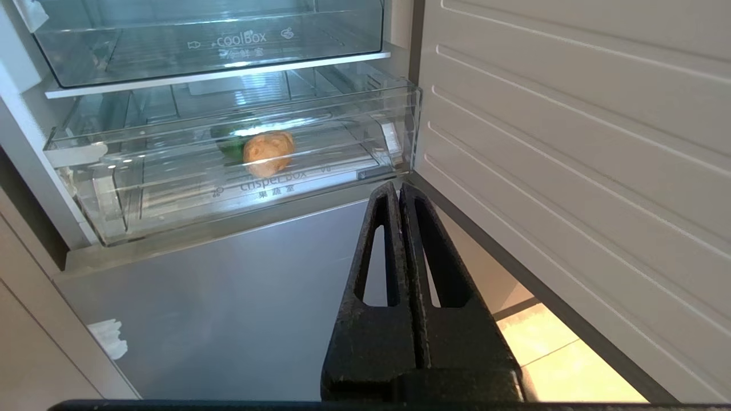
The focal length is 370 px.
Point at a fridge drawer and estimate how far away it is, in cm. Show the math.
Pixel: (110, 40)
Edges: (38, 43), (381, 43)
Apparent size = 381 - 38 = 343 px
Actual size ≈ 45.9 cm
Distance = focal length · actual size / apparent size = 370 · 45.9 / 343 = 49.5 cm
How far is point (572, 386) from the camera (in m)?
1.123
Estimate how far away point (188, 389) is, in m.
0.714
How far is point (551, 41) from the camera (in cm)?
35.6
